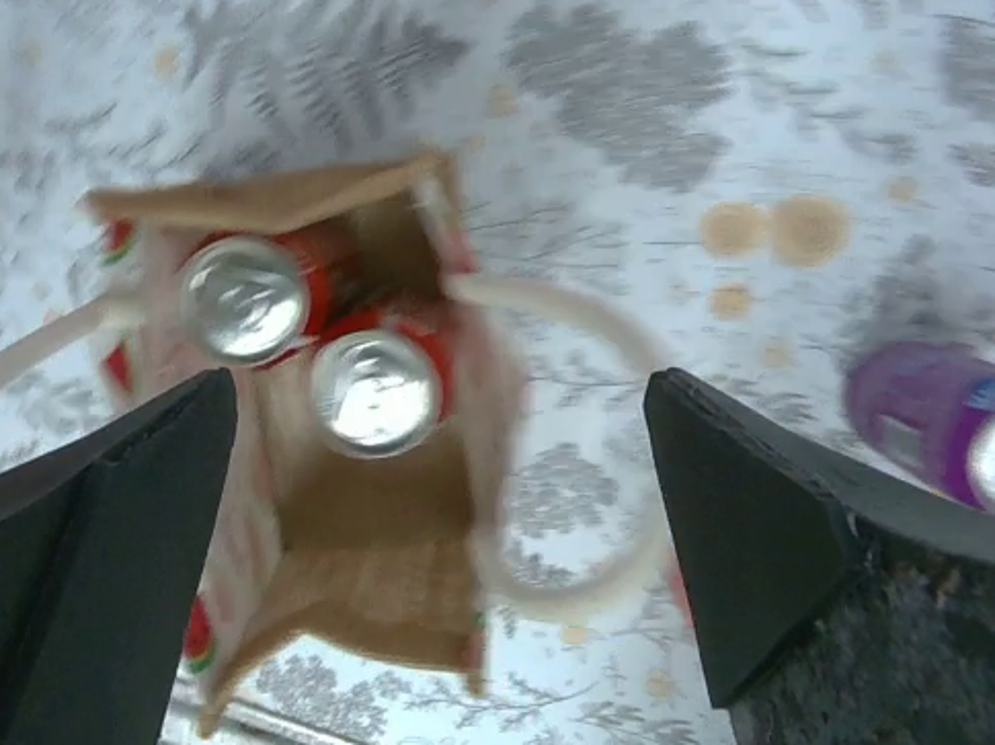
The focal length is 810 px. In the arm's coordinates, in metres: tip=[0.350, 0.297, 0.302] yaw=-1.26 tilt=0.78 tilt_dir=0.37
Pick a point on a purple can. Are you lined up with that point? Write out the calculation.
Purple can: pixel (991, 436)
Going straight down, the gripper lands at: (471, 285)
Offset right in the picture ≈ 0.210 m
Offset up in the picture ≈ -0.063 m
Picture right, in the arm's axes = (cos(yaw), sin(yaw)) = (cos(-1.26), sin(-1.26)) = (0.306, -0.952)
Picture up, in the arm's axes = (-sin(yaw), cos(yaw)) = (0.952, 0.306)
Move = offset right × picture right + offset up × picture up = 0.210 × (0.306, -0.952) + (-0.063) × (0.952, 0.306) = (0.004, -0.219) m
Goal = tip + move = (0.350, 0.297) + (0.004, -0.219) = (0.354, 0.078) m
Length of the move = √(0.004² + (-0.219)²) = 0.219 m
Lined up (within 0.02 m)? 0.219 ≥ 0.02, so no
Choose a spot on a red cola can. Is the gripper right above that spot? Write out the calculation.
Red cola can: pixel (384, 364)
Going straight down, the gripper lands at: (471, 285)
Offset right in the picture ≈ -0.036 m
Offset up in the picture ≈ -0.035 m
Picture right, in the arm's axes = (cos(yaw), sin(yaw)) = (cos(-1.26), sin(-1.26)) = (0.306, -0.952)
Picture up, in the arm's axes = (-sin(yaw), cos(yaw)) = (0.952, 0.306)
Move = offset right × picture right + offset up × picture up = -0.036 × (0.306, -0.952) + (-0.035) × (0.952, 0.306) = (-0.044, 0.024) m
Goal = tip + move = (0.350, 0.297) + (-0.044, 0.024) = (0.306, 0.321) m
Length of the move = √((-0.044)² + 0.024²) = 0.050 m
Lined up (within 0.02 m)? 0.050 ≥ 0.02, so no
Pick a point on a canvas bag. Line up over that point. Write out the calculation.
Canvas bag: pixel (370, 555)
Going straight down, the gripper lands at: (471, 285)
Offset right in the picture ≈ -0.057 m
Offset up in the picture ≈ -0.154 m
Picture right, in the arm's axes = (cos(yaw), sin(yaw)) = (cos(-1.26), sin(-1.26)) = (0.306, -0.952)
Picture up, in the arm's axes = (-sin(yaw), cos(yaw)) = (0.952, 0.306)
Move = offset right × picture right + offset up × picture up = -0.057 × (0.306, -0.952) + (-0.154) × (0.952, 0.306) = (-0.164, 0.007) m
Goal = tip + move = (0.350, 0.297) + (-0.164, 0.007) = (0.186, 0.304) m
Length of the move = √((-0.164)² + 0.007²) = 0.164 m
Lined up before the move (within 0.02 m)? 0.164 ≥ 0.02, so no
